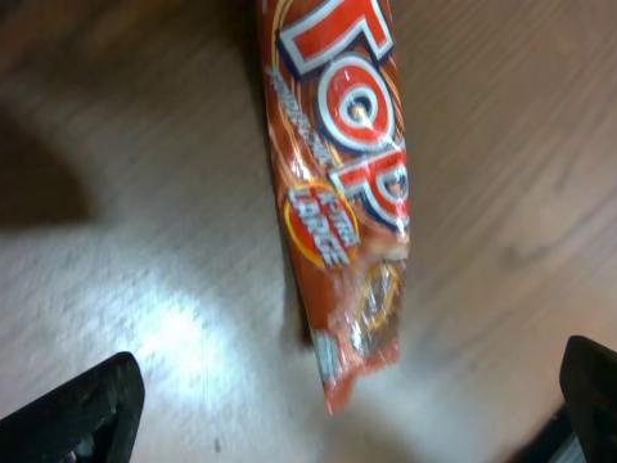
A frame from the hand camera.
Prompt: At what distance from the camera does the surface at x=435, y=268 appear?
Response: Around 20.1 centimeters

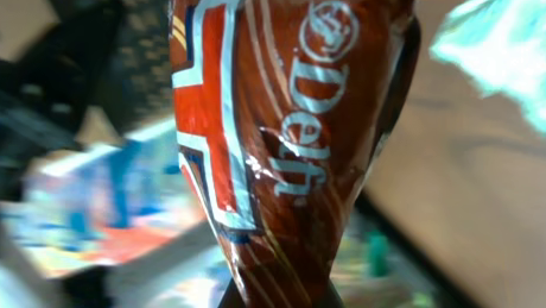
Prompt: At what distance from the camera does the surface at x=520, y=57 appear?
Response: Around 16.6 centimeters

